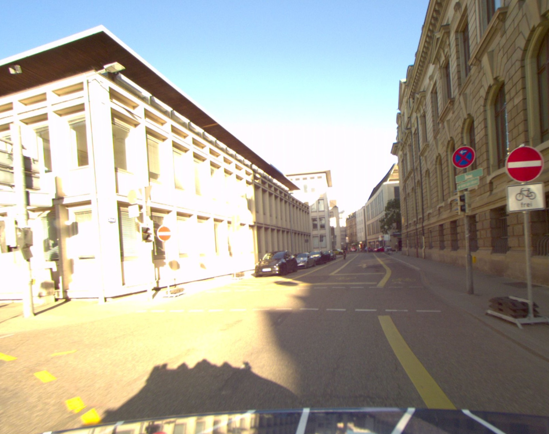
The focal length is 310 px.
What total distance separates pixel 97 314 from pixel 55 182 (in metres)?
6.03

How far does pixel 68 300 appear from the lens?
13.0 m

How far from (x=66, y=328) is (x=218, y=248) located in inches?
518

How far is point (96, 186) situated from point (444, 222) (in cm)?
1933

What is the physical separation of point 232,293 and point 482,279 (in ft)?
33.6

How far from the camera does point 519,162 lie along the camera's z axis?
478 centimetres

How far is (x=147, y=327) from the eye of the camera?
8008 mm

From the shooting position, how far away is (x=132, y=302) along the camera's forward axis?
12.4 meters

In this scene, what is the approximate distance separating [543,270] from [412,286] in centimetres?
420

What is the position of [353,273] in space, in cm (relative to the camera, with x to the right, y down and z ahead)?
(478, 338, 1797)

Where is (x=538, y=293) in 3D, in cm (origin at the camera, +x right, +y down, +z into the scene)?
(741, 212, 778)

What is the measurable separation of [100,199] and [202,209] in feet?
25.1

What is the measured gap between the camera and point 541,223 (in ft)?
28.7

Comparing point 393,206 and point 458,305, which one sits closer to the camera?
point 458,305

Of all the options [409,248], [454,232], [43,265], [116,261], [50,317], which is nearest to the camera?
[50,317]

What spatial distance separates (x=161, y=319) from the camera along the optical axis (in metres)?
8.77

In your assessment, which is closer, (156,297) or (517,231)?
(517,231)

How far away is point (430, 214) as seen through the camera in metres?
24.6

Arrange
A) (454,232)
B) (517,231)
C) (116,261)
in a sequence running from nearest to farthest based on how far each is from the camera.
(517,231), (116,261), (454,232)

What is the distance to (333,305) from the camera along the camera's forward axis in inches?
322

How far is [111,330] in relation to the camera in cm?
795

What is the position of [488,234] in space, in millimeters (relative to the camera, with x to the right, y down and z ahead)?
(9038, 698, 12155)

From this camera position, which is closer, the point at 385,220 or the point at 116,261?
the point at 116,261
